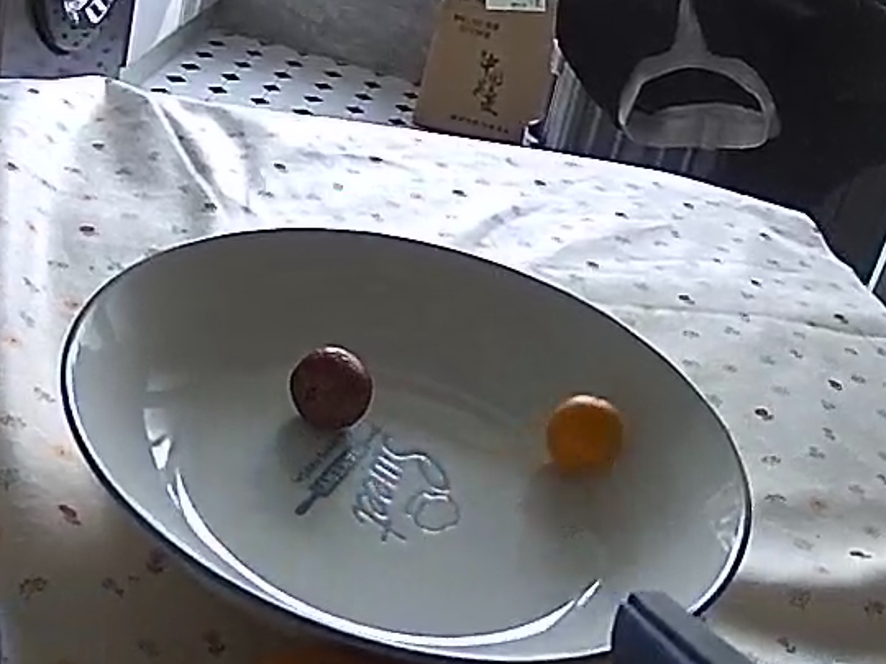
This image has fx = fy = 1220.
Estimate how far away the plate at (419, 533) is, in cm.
34.6
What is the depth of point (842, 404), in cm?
47.8
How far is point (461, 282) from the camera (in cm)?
43.3
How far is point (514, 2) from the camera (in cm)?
248.2
